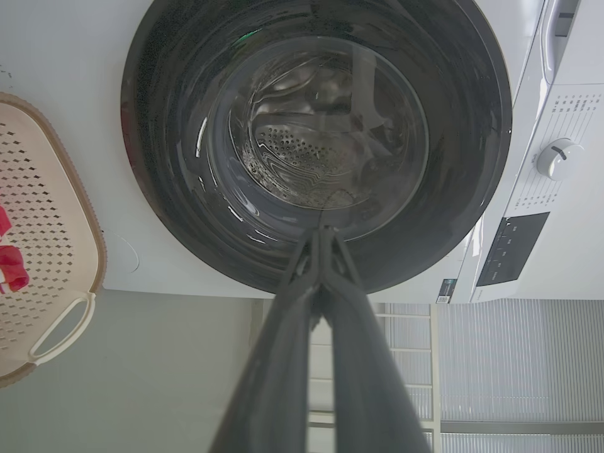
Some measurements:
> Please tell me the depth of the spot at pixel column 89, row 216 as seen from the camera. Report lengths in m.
approximately 0.484 meters
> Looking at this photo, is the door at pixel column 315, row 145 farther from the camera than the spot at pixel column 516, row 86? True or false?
true
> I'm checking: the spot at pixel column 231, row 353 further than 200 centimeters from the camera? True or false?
false
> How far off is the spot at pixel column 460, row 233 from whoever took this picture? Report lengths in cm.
approximately 43.5 centimeters
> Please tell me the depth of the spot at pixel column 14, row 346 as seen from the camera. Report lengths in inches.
approximately 15.8 inches
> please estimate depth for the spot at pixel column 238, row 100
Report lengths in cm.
approximately 44.3 centimeters
